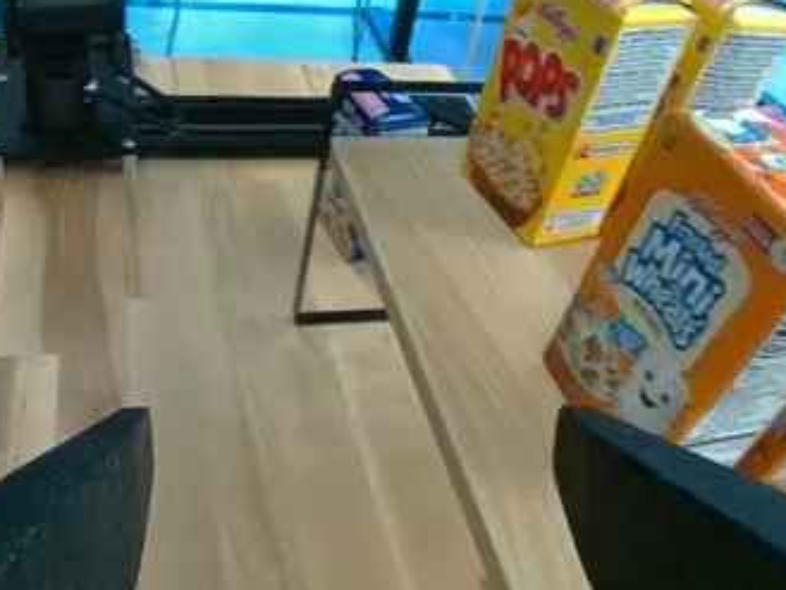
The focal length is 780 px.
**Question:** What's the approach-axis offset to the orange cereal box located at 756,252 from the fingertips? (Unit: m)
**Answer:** 0.119 meters or so.

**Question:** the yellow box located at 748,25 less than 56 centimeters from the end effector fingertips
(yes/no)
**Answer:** yes

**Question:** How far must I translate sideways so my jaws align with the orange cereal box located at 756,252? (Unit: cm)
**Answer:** It's 12.5 centimeters right.

